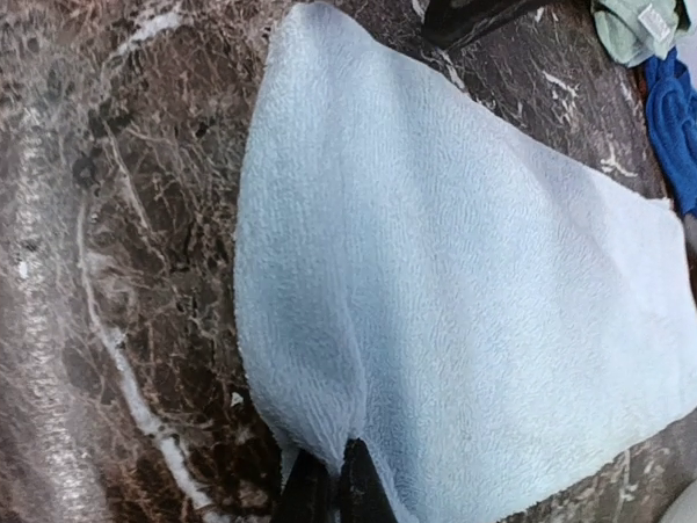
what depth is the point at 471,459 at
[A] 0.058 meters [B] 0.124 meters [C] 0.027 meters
B
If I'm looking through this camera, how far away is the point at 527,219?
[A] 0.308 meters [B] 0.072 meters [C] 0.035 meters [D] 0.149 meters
D
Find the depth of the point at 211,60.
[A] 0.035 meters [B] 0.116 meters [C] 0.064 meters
B
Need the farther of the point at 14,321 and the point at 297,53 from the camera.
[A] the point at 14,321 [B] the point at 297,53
B
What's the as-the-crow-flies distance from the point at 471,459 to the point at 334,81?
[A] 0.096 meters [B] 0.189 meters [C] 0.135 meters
C
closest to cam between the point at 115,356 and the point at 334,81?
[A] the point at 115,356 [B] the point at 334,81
A
